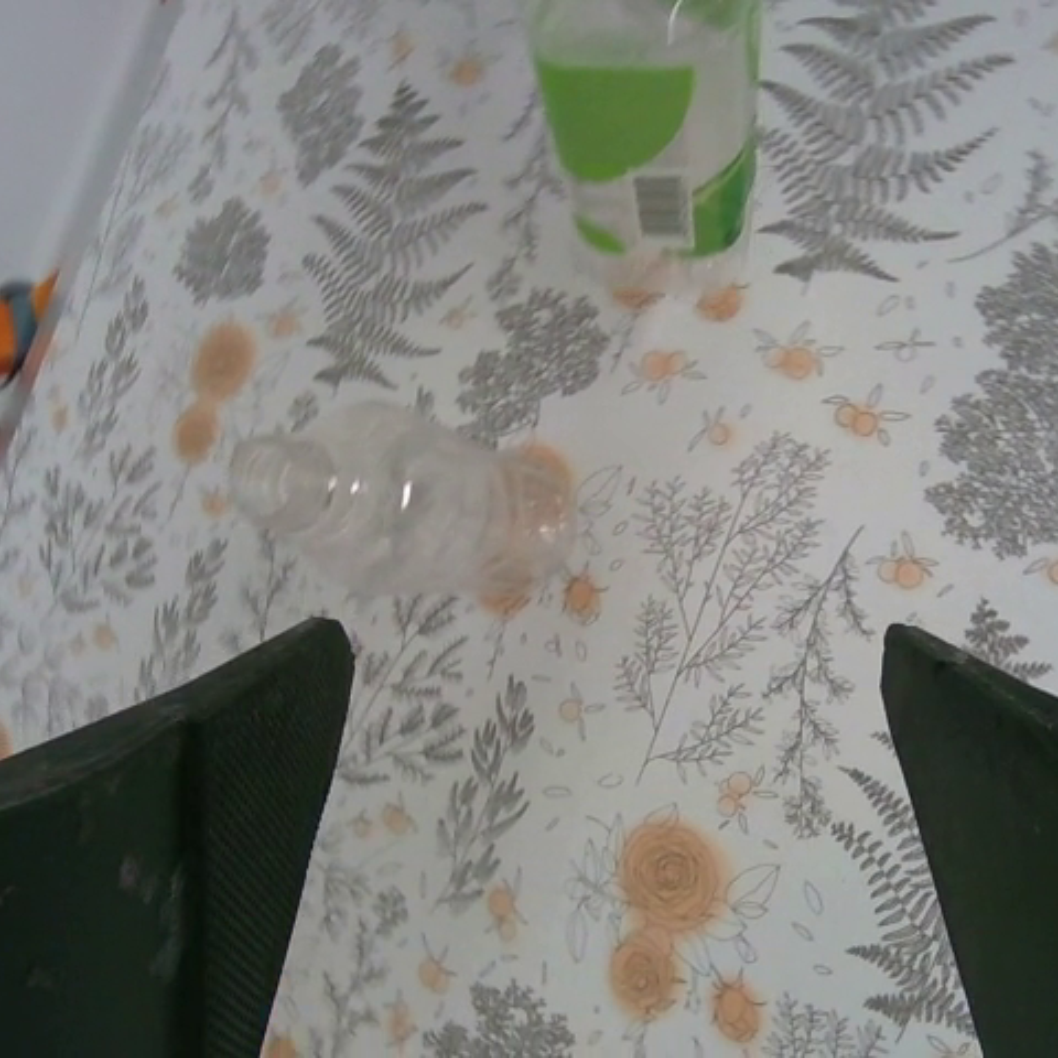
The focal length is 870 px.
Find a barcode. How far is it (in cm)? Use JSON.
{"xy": [660, 197], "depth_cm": 23.8}
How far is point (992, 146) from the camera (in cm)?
33.5
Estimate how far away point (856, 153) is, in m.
0.35
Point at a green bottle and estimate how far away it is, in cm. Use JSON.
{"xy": [649, 82], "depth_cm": 20.0}
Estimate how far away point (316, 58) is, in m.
0.45
